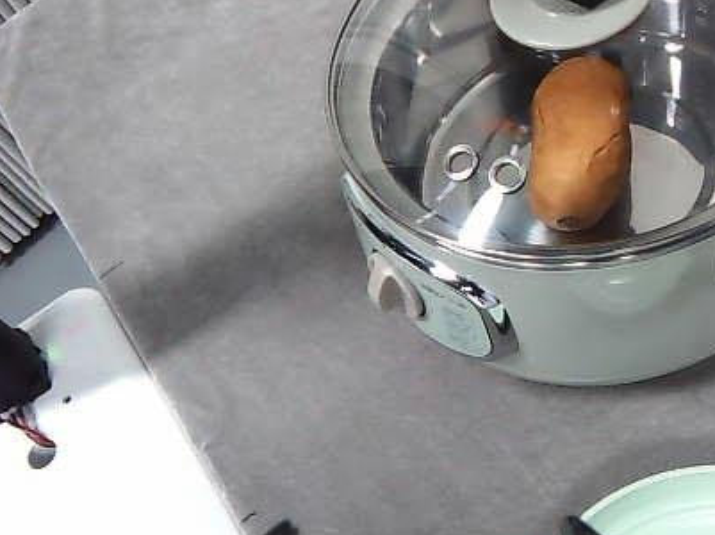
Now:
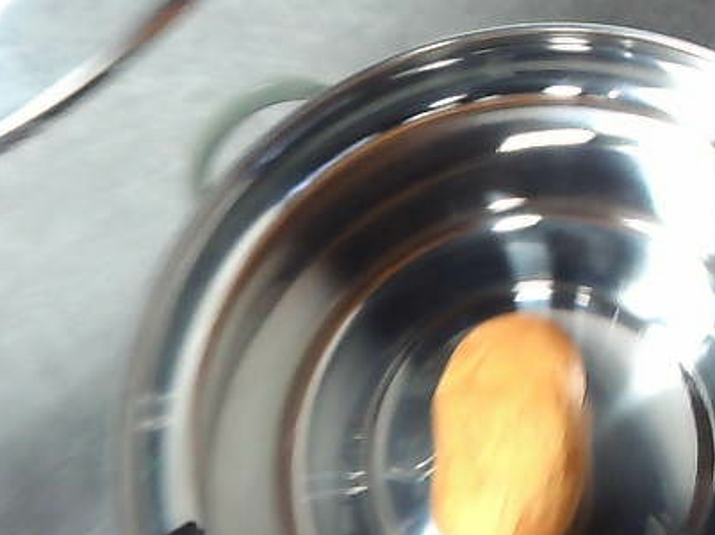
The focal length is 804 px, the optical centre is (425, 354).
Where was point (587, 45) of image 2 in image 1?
out of view
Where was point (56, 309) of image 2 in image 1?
[217, 154]
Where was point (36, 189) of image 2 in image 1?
[198, 80]
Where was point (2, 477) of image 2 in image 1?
[179, 262]
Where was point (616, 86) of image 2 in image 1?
out of view
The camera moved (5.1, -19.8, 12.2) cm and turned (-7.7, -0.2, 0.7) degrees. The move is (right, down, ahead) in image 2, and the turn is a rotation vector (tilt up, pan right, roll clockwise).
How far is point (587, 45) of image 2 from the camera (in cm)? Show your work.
In image 1: out of view, so can't triangulate
Depth by eye: about 24.6 cm
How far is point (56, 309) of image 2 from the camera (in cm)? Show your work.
In image 1: (217, 154)
Lens distortion: small
Corrected for the turn = (217, 154) rotated by (7.7, 0.2, -0.7) degrees = (208, 38)
Shift in y = 38 - 309 = -271 px
Pixels from centre = 38 - 354 = -316 px
Depth = (focal length * move down - pixels from centre * move ahead) / shift = (804 * (-19.8) - (-316) * 12.2) / (-271) = (-15919.2 - (-3855.2)) / (-271) = -12064 / (-271) = 44.5 cm
